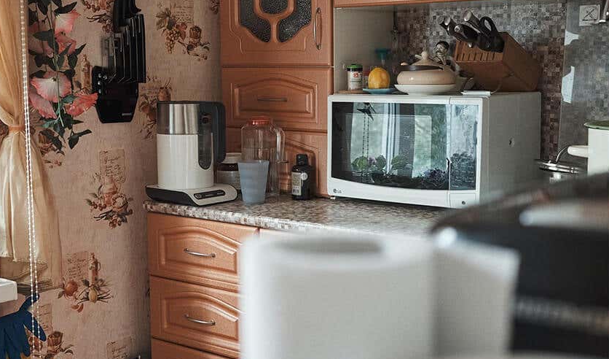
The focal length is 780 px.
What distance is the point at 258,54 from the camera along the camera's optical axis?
254 cm

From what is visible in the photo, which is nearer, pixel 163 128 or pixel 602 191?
pixel 602 191

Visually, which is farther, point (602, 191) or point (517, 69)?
point (517, 69)

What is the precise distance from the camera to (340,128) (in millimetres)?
2323

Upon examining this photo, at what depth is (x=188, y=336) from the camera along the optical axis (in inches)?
93.7

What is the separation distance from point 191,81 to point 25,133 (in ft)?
2.20

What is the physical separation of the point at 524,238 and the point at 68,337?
2336mm

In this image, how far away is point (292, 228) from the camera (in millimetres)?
2033

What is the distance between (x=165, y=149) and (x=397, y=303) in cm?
216

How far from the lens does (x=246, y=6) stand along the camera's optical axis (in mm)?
2564

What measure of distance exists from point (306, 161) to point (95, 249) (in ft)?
2.30

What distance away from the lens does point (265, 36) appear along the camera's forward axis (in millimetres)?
2520

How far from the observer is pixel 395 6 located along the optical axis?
241cm

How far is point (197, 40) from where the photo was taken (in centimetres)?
261

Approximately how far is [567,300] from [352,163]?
2106mm

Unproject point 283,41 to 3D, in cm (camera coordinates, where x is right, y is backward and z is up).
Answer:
(-7, -248, 43)

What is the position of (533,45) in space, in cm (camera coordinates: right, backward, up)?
(67, -230, 39)

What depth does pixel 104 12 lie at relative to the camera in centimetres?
233

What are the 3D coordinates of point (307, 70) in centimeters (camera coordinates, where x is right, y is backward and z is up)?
(1, -243, 34)

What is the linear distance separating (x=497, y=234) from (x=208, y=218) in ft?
6.81

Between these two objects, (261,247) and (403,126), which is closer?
(261,247)
